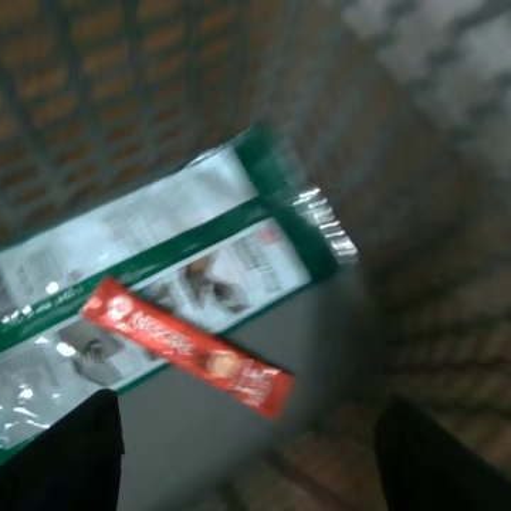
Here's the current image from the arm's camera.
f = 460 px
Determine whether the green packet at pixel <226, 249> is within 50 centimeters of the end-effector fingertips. yep
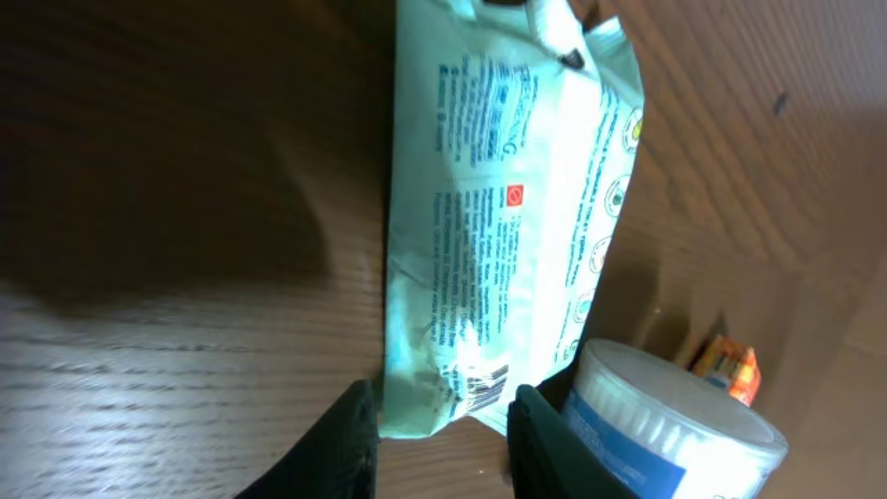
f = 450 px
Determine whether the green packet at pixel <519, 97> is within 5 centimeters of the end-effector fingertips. nope
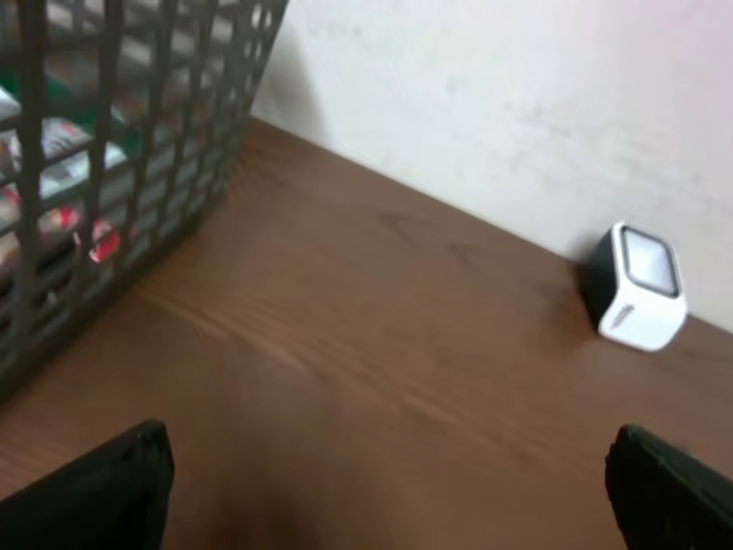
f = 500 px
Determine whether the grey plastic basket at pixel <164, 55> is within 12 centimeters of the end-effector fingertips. nope
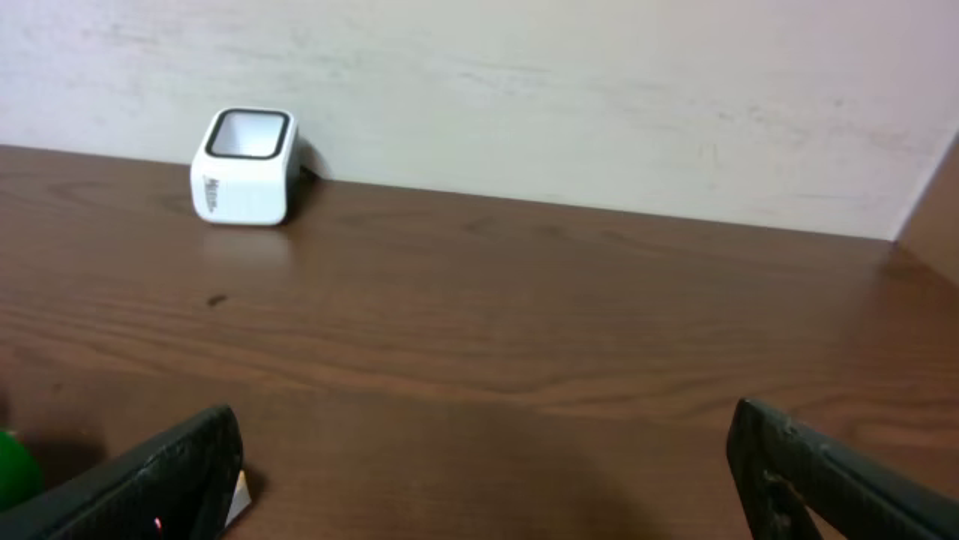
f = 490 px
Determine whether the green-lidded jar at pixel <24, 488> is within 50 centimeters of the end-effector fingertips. yep
